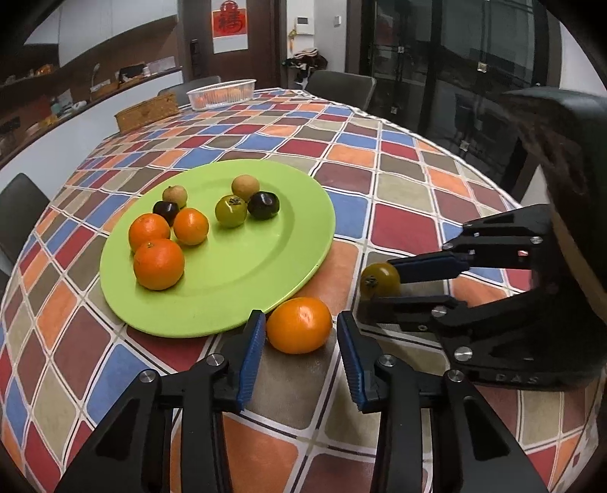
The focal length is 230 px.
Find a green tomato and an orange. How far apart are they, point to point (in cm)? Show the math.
Green tomato: pixel (379, 280), depth ≈ 13.1 cm
Orange: pixel (299, 325), depth ≈ 11.7 cm
Gap across the image ≈ 5.1 cm
Depth gap = 13.1 − 11.7 = 1.4 cm
Straight-line distance = √(gap across the image² + depth gap²) = √(5.1² + 1.4²) = 5.3 cm
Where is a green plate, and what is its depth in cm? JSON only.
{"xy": [265, 265], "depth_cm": 16.7}
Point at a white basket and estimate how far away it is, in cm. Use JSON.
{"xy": [222, 93], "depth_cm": 62.9}
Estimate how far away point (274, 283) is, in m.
0.146
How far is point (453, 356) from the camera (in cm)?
7.3
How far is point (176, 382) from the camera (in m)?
0.066
